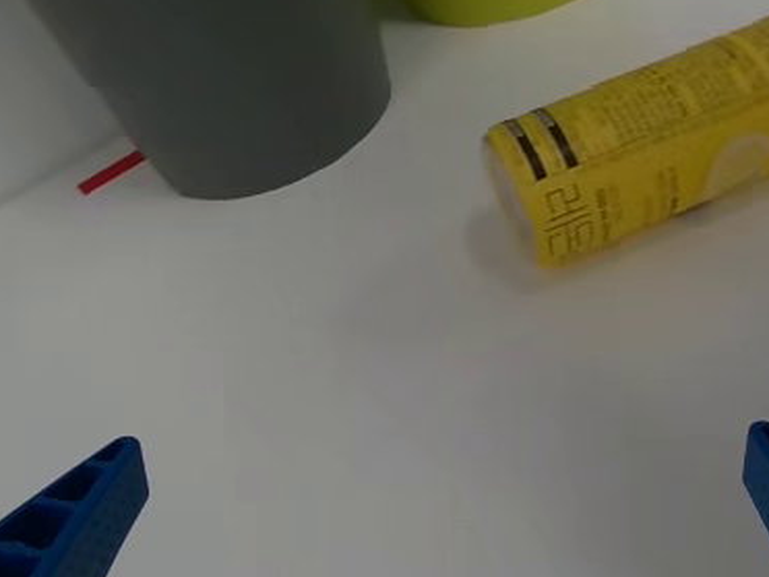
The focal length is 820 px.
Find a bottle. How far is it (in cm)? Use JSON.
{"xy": [695, 137], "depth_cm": 32.1}
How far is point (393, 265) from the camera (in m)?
0.383
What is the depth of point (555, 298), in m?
0.340
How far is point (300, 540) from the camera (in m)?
0.284
